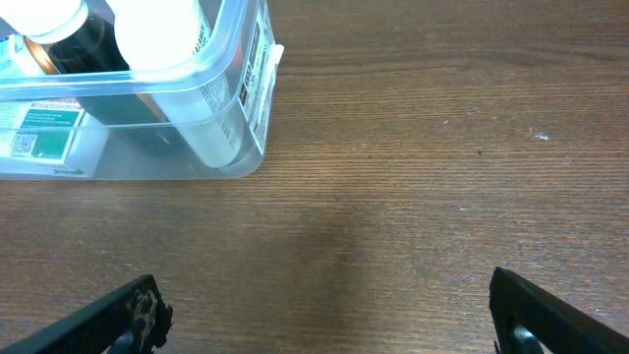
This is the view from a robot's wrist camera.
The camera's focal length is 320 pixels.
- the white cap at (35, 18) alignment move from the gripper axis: 11cm left / 8cm up
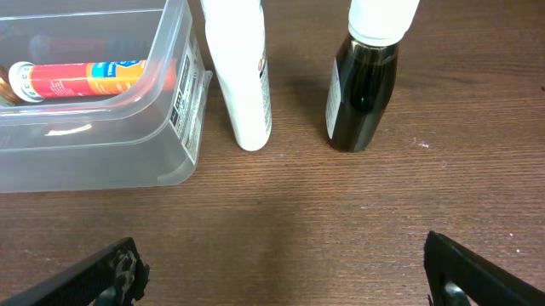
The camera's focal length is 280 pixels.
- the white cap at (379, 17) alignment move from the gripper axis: 5cm right / 8cm up
